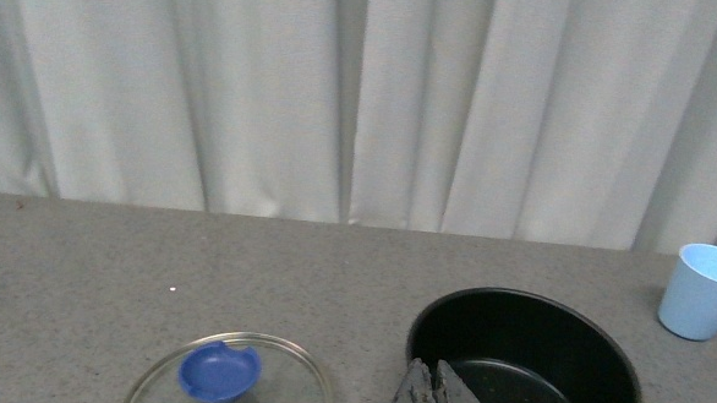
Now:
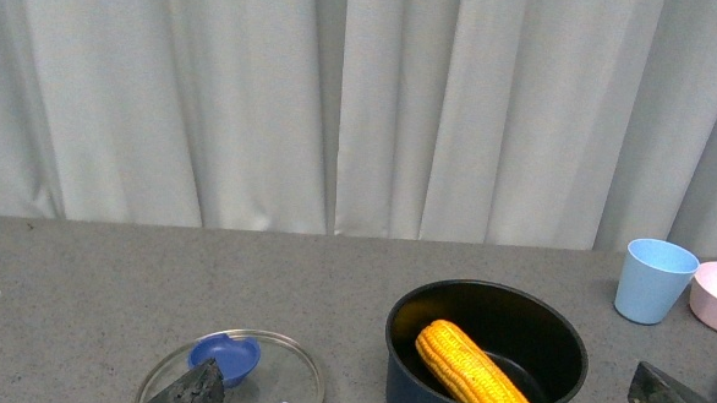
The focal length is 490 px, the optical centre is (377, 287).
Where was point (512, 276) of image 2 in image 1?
[543, 278]
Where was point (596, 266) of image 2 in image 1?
[636, 269]
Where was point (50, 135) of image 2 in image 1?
[41, 105]
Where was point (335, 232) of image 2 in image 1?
[350, 221]
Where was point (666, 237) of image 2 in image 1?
[715, 237]
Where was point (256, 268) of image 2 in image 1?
[262, 260]
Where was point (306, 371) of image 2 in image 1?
[313, 384]
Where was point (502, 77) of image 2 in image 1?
[545, 54]
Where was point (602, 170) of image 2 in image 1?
[650, 163]
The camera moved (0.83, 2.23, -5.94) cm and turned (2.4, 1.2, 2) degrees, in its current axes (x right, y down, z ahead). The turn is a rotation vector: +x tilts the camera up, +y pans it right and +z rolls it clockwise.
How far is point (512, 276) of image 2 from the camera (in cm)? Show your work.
Match in image 1: (543, 278)
Lens distortion: small
Corrected for the turn = (543, 278) rotated by (-2.4, -1.2, -2) degrees = (532, 293)
Shift in x = 532 - 512 = 20 px
Pixels from centre = 532 - 377 = 155 px
Depth = (focal length * move right - pixels from centre * move ahead) / shift = (490 * 0.83 - 155 * (-5.94)) / 20 = (406.7 - (-920.7)) / 20 = 1327.4 / 20 = 66.4 cm
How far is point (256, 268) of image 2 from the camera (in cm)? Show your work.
Match in image 1: (262, 260)
Lens distortion: small
Corrected for the turn = (262, 260) rotated by (-2.4, -1.2, -2) degrees = (251, 285)
Shift in y = 285 - 268 = 17 px
Pixels from centre = 285 - 287 = -2 px
Depth = (focal length * move down - pixels from centre * move ahead) / shift = (490 * 2.23 - (-2) * (-5.94)) / 17 = (1092.7 - 11.88) / 17 = 1080.82 / 17 = 63.6 cm
